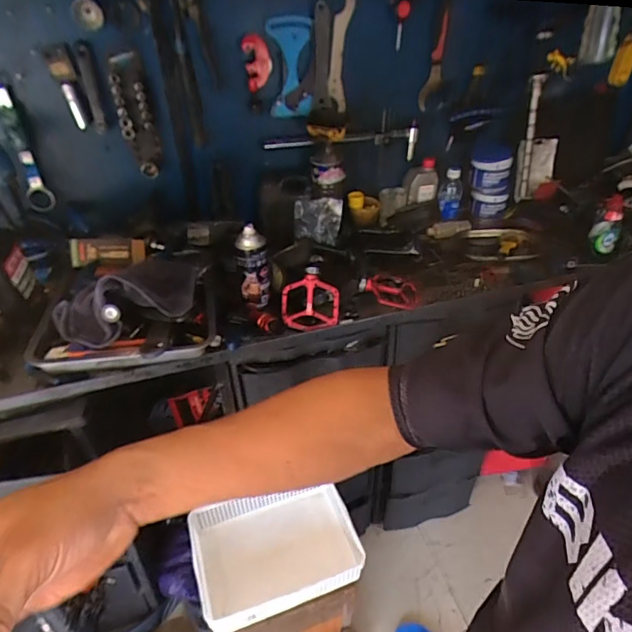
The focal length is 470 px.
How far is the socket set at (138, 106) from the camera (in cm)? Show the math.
Opposite edges: (120, 52), (151, 178)
True size: about 26.9 cm
Size in pixels = sqrt((151 - 120)^2 + (178 - 52)^2) = 130 px
Depth = focal length * true size / size in pixels = 470 * 26.9 / 130 = 97.3 cm
